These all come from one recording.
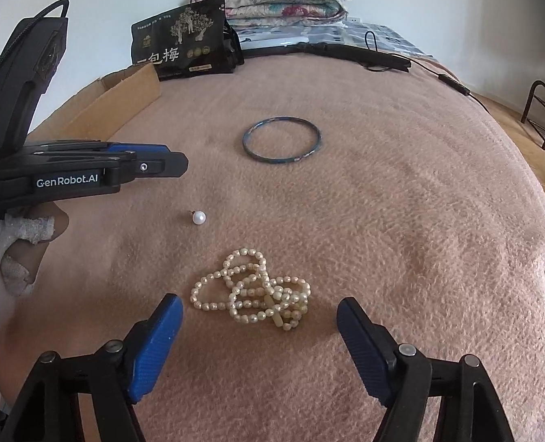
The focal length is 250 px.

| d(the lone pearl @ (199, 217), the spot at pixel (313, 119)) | 6.2 in. |
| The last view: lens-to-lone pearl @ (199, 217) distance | 6.3 in. |
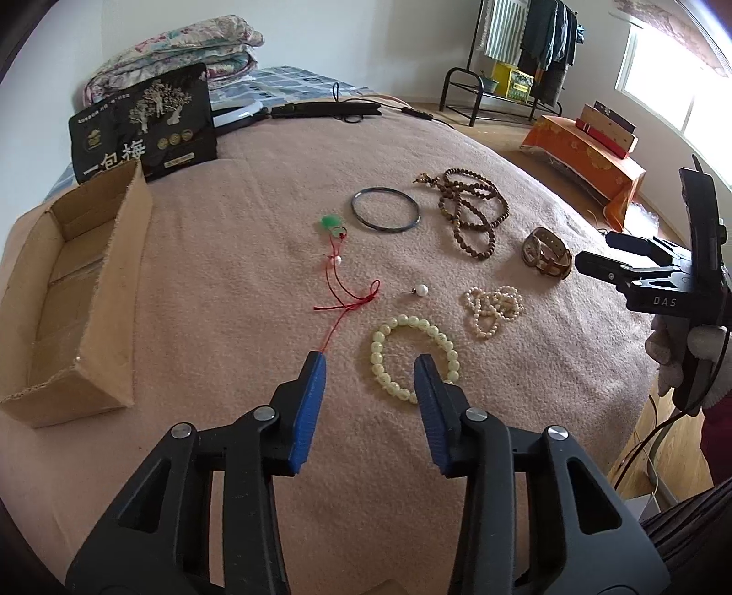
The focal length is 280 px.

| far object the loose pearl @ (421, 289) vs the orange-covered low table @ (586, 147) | The orange-covered low table. |
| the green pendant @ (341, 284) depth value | 8.0 in. |
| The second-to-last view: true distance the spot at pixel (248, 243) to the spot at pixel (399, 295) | 3.7 in. |
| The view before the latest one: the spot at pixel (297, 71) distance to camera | 13.9 in. |
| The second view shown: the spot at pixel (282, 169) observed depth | 12.4 in. |
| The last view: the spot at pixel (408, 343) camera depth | 7.3 in. |
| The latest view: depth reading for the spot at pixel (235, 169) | 12.3 in. |
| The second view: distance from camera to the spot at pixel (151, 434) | 4.8 in. |
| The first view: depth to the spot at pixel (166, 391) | 3.8 in. |
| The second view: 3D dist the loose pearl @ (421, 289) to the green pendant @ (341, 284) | 2.3 in. |
